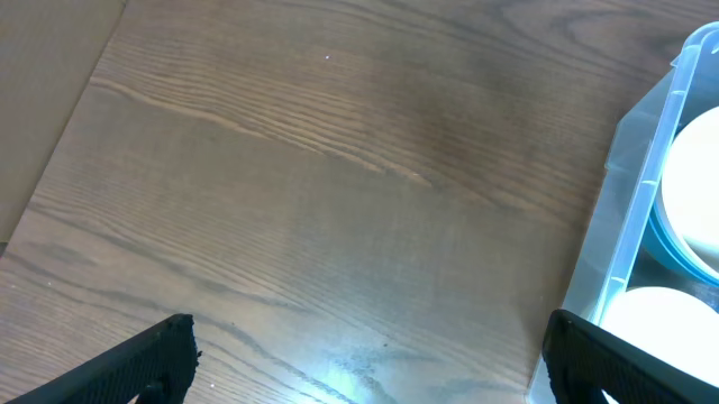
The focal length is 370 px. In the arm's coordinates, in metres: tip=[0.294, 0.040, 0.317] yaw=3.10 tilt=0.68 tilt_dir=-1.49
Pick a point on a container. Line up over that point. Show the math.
Container: at (682, 95)
Where the gripper would land: (388, 295)
Gap right in the image ≈ 0.230 m
Gap up in the image ≈ 0.157 m
Image right, in the arm's axes = (cos(yaw), sin(yaw)) = (cos(3.10), sin(3.10)) = (-0.999, 0.042)
Image up, in the arm's axes = (-sin(yaw), cos(yaw)) = (-0.042, -0.999)
Move = gap right · image right + gap up · image up = 0.230 · (-0.999, 0.042) + 0.157 · (-0.042, -0.999) = (-0.236, -0.147) m
Goal = tip + move = (0.294, 0.040) + (-0.236, -0.147) = (0.058, -0.107) m
Length of the move = √((-0.236)² + (-0.147)²) = 0.278 m
Lined up already (within 0.02 m)? 0.278 ≥ 0.02, so no
